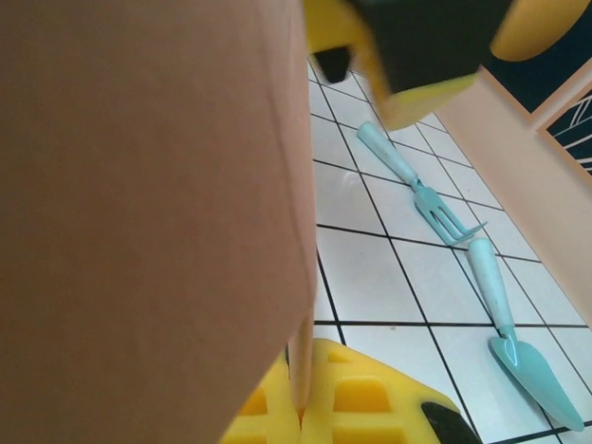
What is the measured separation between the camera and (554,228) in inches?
22.31

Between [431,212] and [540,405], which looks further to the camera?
[431,212]

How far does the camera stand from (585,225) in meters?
0.533

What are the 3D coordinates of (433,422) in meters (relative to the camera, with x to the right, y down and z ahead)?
(0.021, 0.031, 0.057)

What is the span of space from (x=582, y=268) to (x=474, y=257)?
229mm

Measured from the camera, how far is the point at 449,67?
130 millimetres

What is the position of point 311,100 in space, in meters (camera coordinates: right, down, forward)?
(0.022, -0.171, 0.529)

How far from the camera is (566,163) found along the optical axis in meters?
0.569

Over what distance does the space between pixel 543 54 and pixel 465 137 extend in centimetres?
17.5

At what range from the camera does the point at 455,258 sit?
0.435 meters

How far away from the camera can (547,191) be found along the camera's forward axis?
1.918ft

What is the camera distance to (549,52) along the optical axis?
0.620m

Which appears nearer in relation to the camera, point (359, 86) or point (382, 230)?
point (382, 230)

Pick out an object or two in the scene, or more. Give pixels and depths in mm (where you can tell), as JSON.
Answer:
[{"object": "teal fork", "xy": [426, 194], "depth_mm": 485}, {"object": "box", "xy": [142, 184]}]

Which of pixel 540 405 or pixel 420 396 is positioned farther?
pixel 540 405

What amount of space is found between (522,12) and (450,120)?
0.700ft

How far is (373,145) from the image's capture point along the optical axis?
0.503m

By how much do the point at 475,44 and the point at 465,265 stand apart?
35.4cm
